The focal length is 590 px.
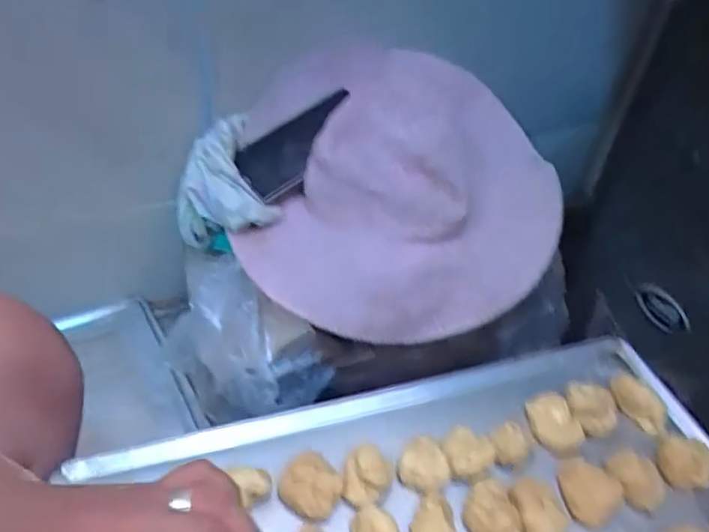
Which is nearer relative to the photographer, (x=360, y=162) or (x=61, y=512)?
(x=61, y=512)

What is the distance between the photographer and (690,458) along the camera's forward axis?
1.328ft

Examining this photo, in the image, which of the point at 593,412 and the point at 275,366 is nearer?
the point at 593,412

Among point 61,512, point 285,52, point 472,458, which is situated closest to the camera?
point 61,512

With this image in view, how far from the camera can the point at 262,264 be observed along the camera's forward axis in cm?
59.0

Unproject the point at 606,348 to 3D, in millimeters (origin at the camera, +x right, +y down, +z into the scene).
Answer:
(210, 68, 490)

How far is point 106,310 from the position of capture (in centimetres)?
74.6

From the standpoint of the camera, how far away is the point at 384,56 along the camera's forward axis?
2.117 ft

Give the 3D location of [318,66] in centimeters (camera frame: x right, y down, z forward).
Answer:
(-3.8, -21.0, 61.8)

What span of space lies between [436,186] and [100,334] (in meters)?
0.45

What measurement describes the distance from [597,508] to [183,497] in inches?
10.25

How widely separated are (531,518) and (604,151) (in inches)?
29.03

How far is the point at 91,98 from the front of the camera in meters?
0.68

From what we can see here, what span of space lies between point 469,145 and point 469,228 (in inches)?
3.22

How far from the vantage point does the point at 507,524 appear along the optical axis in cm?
35.7

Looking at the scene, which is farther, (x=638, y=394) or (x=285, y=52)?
(x=285, y=52)

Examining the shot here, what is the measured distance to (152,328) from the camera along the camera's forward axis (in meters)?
0.75

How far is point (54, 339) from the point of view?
0.42m

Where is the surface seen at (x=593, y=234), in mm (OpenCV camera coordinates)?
(301, -40, 739)

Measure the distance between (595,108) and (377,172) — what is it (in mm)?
504

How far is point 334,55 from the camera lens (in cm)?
60.8

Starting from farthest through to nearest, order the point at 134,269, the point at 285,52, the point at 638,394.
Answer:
the point at 134,269, the point at 285,52, the point at 638,394

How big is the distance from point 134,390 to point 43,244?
197 millimetres
